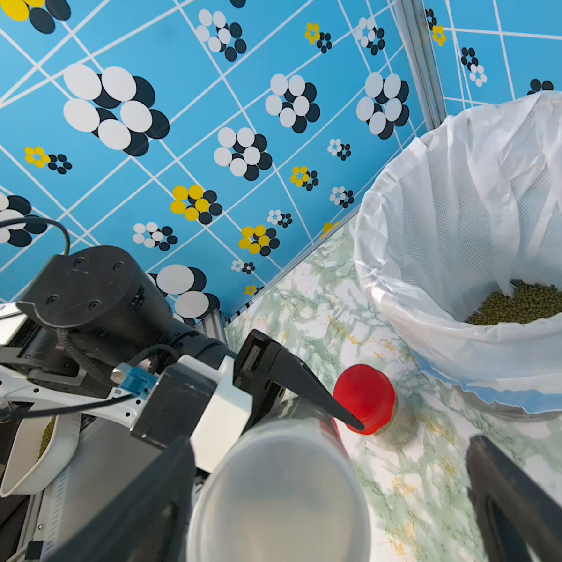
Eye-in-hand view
- lateral correction for the white bag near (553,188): right
- the white bag axial distance ahead of gripper (inches): 10.3
